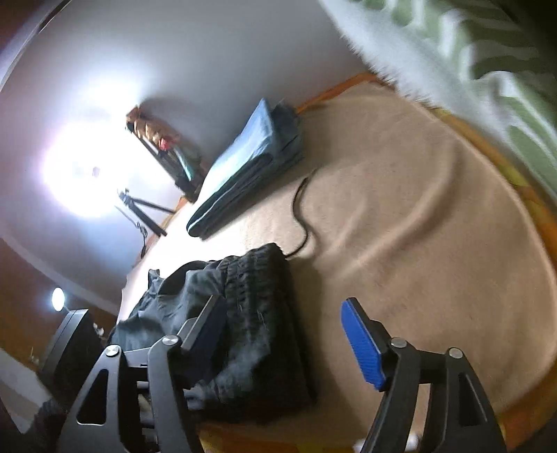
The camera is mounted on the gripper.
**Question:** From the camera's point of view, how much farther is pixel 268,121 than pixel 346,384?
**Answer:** 22.0 cm farther.

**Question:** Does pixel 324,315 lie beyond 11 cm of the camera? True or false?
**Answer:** True

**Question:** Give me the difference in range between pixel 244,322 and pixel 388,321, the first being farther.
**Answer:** Pixel 244,322 sits 3.2 cm further back.

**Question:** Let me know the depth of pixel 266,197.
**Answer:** That's 34.1 cm.

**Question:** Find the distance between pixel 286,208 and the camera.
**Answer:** Approximately 29.3 cm.

